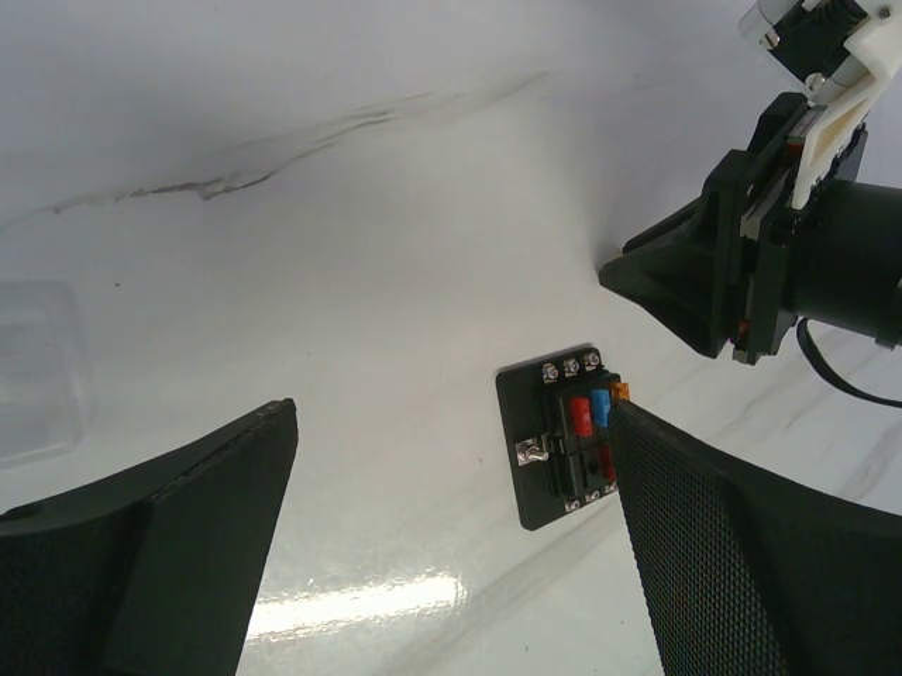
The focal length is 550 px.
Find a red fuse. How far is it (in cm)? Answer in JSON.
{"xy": [581, 407], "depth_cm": 27.9}
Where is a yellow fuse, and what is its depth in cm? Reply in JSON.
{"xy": [622, 387], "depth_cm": 29.2}
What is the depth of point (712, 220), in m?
0.227
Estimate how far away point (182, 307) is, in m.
0.214
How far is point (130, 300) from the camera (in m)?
0.205
